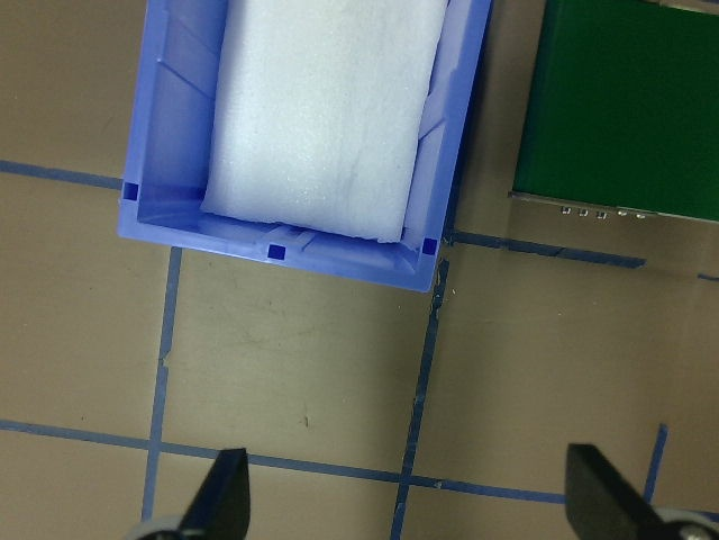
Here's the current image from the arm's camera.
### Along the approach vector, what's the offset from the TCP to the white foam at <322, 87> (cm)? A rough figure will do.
28 centimeters

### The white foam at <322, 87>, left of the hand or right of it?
left

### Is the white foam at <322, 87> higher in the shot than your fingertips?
yes

